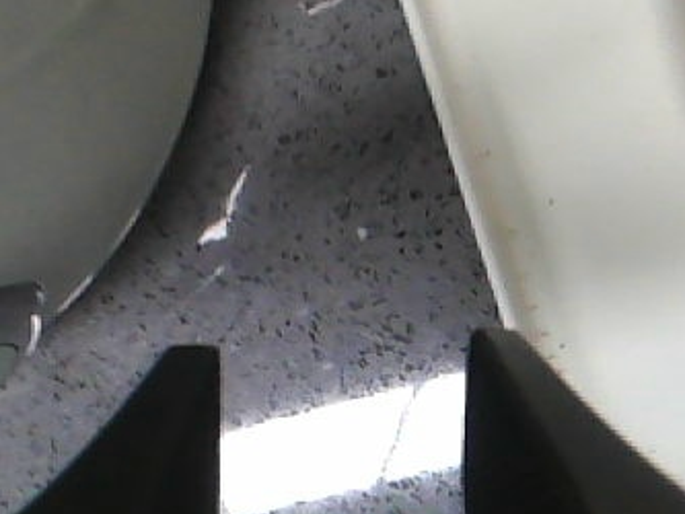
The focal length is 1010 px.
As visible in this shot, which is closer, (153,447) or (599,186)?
(153,447)

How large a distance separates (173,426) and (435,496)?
0.617 feet

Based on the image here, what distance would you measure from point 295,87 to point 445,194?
5.0cm

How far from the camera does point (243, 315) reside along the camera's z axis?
28.0cm

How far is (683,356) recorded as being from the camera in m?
0.253

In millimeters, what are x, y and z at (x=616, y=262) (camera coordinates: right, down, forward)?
(67, 1, 255)

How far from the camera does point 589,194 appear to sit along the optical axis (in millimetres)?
256

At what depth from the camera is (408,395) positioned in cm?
27.3

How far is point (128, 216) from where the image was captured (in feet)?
0.794

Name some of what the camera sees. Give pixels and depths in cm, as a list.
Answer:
- tray (566, 112): 25.7 cm

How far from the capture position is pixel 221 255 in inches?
11.02

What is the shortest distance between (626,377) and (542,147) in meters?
0.060

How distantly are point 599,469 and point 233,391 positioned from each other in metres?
0.200

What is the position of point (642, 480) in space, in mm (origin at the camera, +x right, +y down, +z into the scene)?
(25, 18, 88)

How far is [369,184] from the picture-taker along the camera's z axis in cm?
27.2

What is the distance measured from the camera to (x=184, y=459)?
98mm

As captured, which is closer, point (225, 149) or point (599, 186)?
point (599, 186)

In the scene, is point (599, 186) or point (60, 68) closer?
point (60, 68)
